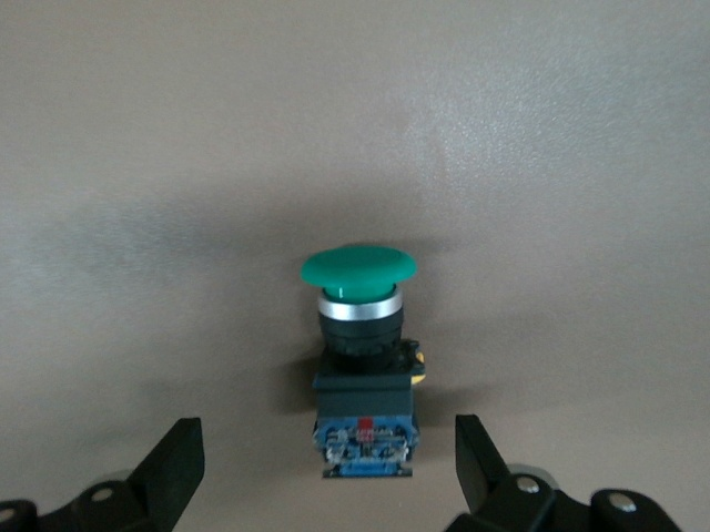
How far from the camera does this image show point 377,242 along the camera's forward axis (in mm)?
160

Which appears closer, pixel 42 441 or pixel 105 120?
pixel 105 120

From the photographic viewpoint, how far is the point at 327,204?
0.519 ft

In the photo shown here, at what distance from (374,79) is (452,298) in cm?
8.4

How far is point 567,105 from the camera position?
0.15 metres

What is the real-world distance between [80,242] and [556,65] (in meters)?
0.19

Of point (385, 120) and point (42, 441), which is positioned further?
point (42, 441)

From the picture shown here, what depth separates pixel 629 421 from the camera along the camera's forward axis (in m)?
0.17

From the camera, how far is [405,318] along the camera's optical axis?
0.17 meters

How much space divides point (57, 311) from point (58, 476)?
7.6cm

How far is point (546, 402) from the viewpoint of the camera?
0.17 m

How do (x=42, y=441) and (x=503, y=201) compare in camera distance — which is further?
(x=42, y=441)

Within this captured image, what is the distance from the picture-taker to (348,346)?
14.4 centimetres

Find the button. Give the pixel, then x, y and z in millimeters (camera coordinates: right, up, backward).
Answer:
(358, 366), at (0, -33, -146)

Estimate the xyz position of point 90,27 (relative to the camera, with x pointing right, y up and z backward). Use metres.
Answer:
(-0.094, 0.084, -0.149)

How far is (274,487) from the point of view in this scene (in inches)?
7.21

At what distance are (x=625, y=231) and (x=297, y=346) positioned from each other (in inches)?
5.13

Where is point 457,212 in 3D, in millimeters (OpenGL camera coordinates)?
(36, 20, -157)
